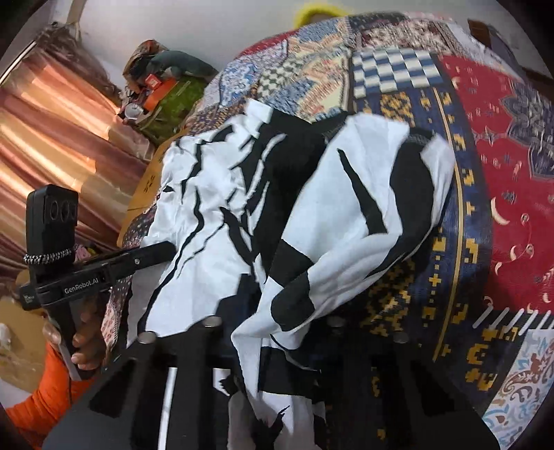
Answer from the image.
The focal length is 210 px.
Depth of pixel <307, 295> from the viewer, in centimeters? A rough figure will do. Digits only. 7
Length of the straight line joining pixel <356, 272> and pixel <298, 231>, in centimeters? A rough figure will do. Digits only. 3
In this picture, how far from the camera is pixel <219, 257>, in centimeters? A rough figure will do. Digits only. 14
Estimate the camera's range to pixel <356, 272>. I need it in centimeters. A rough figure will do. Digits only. 7
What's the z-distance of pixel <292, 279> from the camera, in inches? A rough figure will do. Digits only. 3
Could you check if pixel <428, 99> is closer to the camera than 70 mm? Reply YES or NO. NO
